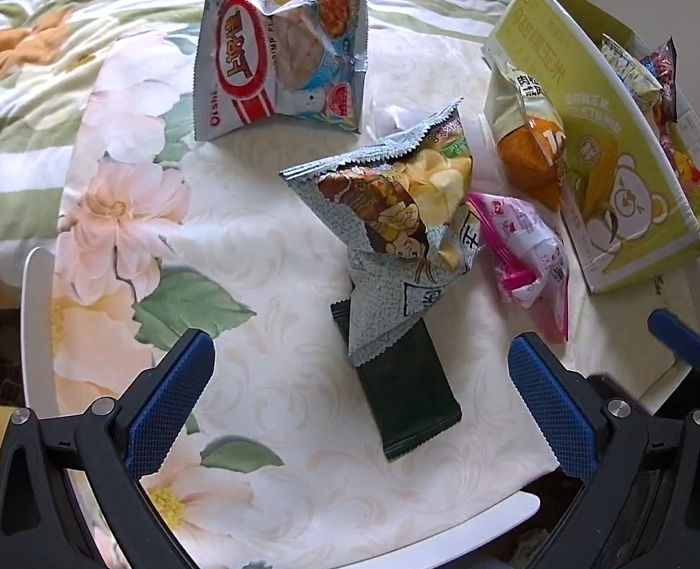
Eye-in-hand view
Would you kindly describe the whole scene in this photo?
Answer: Several snack packets lie on a small table covered with a pale floral cloth, with a green box holding more packets at the right. Striped and patterned fabric is visible behind the table. Two dark gripper fingers with blue pads reach in from the bottom of the view.
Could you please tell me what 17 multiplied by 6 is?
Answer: 102
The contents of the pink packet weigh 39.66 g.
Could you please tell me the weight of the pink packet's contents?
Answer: 39.66 g
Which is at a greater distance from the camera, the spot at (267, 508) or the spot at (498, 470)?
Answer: the spot at (498, 470)
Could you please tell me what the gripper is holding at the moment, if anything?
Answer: Nothing; it is open and empty.
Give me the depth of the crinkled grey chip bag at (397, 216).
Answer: approx. 15.4 cm
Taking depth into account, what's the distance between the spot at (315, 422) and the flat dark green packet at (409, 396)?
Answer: approx. 6.3 cm
